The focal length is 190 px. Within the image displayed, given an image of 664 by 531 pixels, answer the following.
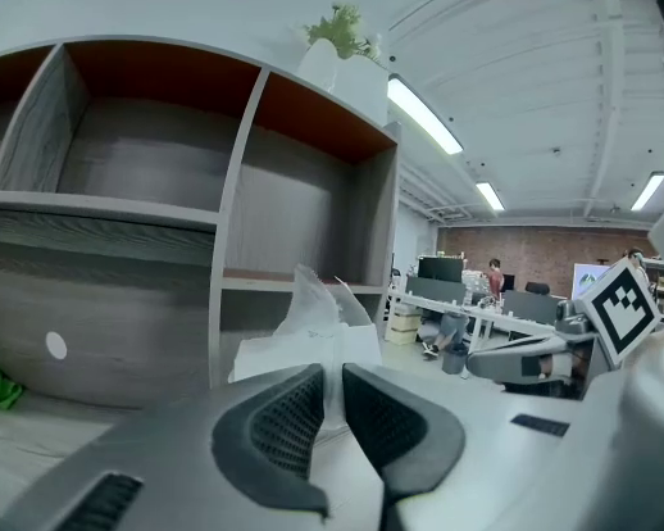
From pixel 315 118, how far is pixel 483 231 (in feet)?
16.73

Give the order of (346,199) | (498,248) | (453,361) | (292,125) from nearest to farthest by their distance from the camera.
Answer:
(292,125) < (346,199) < (453,361) < (498,248)

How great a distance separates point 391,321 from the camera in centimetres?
267.4

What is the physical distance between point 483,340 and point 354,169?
2.71 metres

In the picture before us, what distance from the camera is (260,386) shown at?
0.08m

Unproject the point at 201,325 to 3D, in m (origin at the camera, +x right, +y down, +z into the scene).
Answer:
(-0.216, 0.098, 0.277)

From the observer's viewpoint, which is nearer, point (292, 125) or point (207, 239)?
point (207, 239)

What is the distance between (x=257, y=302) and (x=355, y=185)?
1.022 ft

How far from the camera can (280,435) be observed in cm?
6.3

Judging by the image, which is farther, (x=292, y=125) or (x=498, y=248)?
(x=498, y=248)

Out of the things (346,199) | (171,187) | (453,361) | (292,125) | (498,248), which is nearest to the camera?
(171,187)

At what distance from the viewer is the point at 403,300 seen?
253.5 cm

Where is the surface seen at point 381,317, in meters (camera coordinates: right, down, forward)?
(0.085, 0.089, 0.321)

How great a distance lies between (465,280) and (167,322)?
2551 millimetres

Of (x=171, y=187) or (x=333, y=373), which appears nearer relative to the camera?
(x=333, y=373)

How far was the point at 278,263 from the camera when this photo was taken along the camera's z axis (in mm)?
345

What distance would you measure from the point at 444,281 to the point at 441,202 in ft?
8.16

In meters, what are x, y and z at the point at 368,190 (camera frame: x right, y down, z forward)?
(0.073, -0.150, 0.371)

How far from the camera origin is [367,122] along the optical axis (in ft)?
0.89

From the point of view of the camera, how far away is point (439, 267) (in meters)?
2.17

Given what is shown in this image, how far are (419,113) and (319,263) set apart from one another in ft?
5.98

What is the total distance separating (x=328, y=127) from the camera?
0.29 m

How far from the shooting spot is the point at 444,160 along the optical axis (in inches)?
98.66
